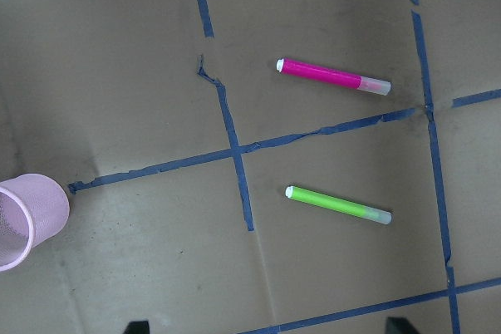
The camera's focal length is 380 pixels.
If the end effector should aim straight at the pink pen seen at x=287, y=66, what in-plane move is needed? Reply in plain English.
To line the gripper up with the pink pen seen at x=287, y=66, it should move 4.5 cm right and 17.2 cm up.
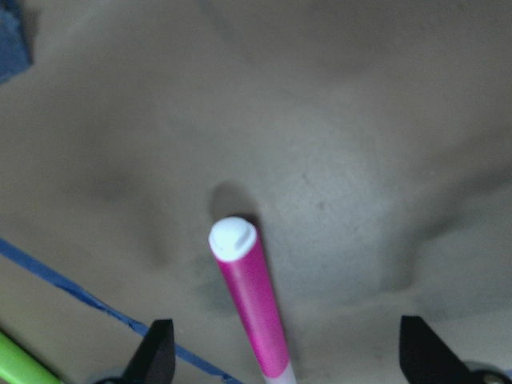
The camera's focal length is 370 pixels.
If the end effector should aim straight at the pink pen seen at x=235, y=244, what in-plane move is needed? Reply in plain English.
To line the gripper up with the pink pen seen at x=235, y=244, it should move 1.9 cm left and 4.7 cm up.
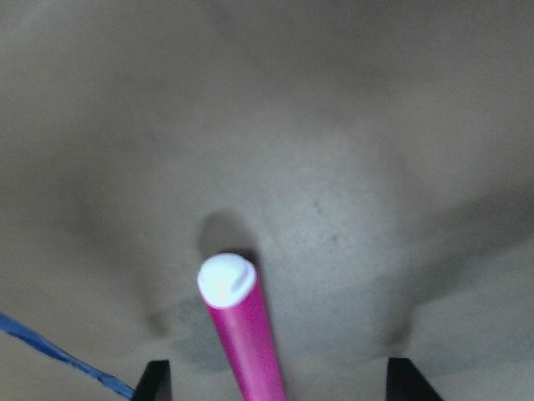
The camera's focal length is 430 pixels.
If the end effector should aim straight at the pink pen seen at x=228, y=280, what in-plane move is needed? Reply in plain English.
To line the gripper up with the pink pen seen at x=228, y=280, it should move 1.6 cm left and 4.9 cm up.
